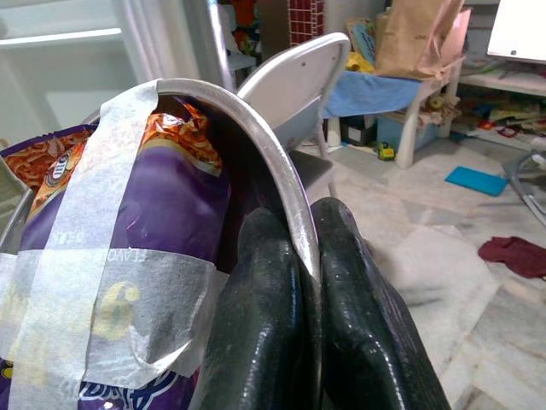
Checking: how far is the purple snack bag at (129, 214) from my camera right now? Approximately 3.9 in.
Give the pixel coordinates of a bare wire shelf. This photo doesn't show any bare wire shelf.
